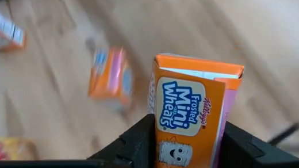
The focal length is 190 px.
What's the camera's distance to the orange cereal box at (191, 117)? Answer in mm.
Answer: 74mm
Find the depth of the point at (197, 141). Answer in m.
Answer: 0.076m
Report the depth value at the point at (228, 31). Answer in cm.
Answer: 39.9cm
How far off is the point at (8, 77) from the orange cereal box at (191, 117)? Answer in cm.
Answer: 48.0cm
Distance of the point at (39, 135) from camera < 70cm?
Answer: Yes
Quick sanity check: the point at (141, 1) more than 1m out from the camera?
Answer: No
